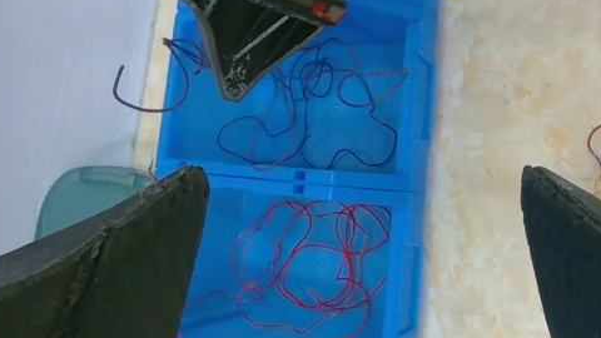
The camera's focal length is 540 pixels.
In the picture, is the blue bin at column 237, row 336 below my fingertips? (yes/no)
Yes
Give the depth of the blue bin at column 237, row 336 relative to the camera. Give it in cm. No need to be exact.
48
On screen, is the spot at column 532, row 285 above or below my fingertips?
Below
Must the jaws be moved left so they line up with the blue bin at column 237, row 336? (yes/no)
Yes
